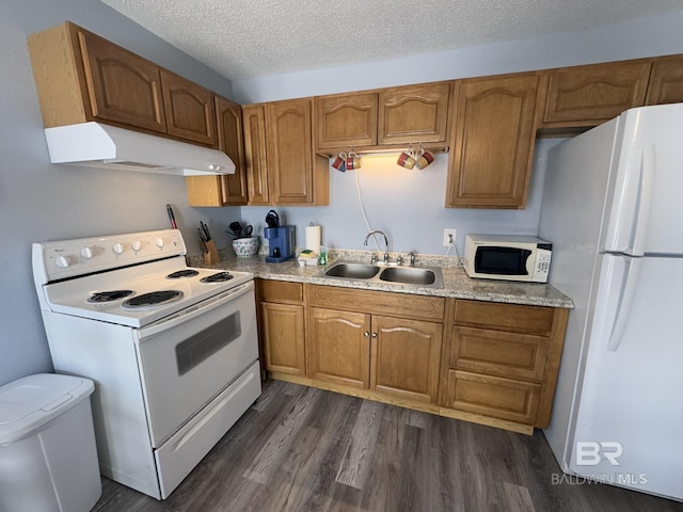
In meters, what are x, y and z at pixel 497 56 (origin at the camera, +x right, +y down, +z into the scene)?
(1.07, -1.37, 1.87)

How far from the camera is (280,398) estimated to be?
2039 mm

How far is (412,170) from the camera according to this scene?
2.15 metres

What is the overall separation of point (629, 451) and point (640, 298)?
2.60ft

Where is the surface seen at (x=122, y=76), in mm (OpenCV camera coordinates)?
(-1103, -904, 1369)

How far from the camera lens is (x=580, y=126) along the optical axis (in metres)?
1.58

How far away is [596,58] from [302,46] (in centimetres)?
190

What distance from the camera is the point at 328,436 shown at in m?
1.71

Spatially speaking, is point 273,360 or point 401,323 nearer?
point 401,323

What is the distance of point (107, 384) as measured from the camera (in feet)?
4.20

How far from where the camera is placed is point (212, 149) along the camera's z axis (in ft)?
6.28

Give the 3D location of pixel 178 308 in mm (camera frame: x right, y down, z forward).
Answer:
(-795, 258, 1331)

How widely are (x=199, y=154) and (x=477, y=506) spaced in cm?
242

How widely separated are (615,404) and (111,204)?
2.91m

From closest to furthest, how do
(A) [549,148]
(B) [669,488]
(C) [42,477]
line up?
(C) [42,477]
(B) [669,488]
(A) [549,148]

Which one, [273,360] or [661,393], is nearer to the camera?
[661,393]

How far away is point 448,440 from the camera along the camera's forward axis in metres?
1.68

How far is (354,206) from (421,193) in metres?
0.55

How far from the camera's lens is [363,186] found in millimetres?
2305

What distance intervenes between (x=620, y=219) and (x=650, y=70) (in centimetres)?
96

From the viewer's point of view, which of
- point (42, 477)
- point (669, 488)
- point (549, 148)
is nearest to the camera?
point (42, 477)

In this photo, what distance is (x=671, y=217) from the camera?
1.12 meters

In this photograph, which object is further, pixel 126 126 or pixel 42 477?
pixel 126 126
